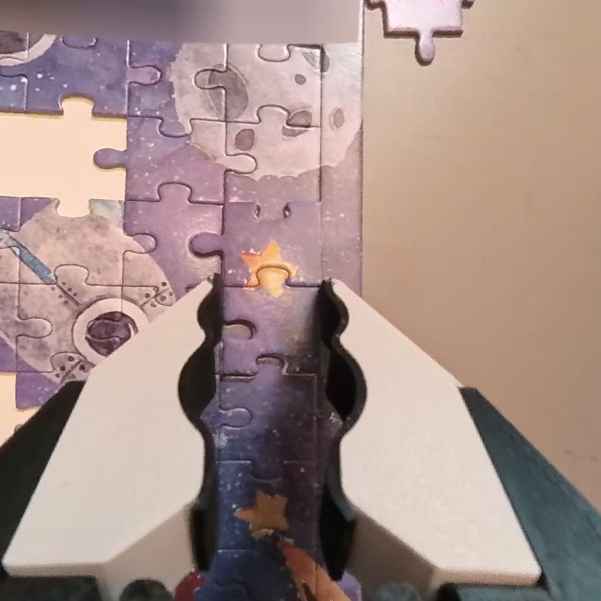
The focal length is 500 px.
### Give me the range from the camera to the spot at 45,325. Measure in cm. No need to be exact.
15

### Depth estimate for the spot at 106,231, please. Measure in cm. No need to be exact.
15

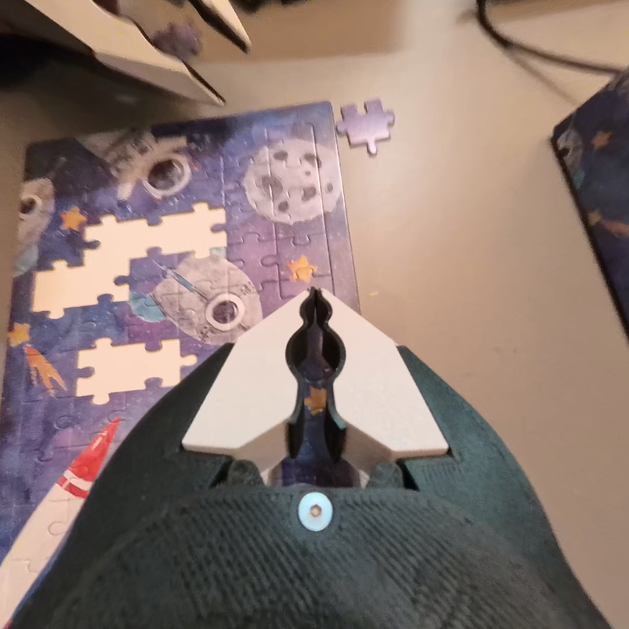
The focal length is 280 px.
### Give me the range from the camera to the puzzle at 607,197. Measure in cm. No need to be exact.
15

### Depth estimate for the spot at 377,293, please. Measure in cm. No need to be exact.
16

